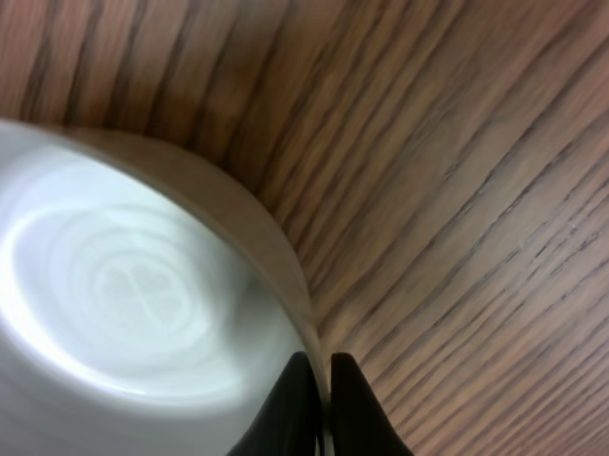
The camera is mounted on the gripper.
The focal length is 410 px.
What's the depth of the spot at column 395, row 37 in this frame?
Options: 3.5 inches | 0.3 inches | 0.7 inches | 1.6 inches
3.5 inches
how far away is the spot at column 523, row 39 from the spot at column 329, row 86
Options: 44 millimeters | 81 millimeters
44 millimeters
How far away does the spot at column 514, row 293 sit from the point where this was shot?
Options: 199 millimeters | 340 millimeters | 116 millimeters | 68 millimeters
116 millimeters
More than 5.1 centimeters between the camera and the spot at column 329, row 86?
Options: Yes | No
Yes
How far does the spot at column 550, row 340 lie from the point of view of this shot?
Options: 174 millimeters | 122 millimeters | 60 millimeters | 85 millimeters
122 millimeters
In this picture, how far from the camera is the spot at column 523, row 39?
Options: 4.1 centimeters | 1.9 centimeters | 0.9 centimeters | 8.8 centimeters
8.8 centimeters
